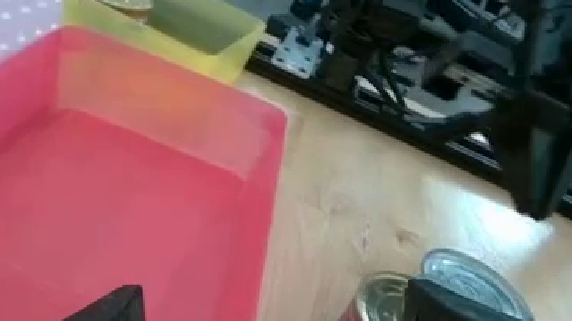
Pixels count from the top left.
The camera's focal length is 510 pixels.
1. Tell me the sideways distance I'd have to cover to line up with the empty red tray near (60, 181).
Roughly 12.5 cm left for the empty red tray near (60, 181).
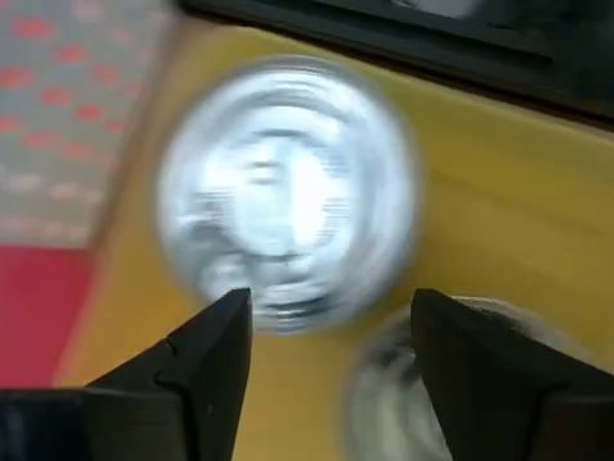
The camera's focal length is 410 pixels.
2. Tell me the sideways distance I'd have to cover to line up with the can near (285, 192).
Roughly 1.2 cm left for the can near (285, 192).
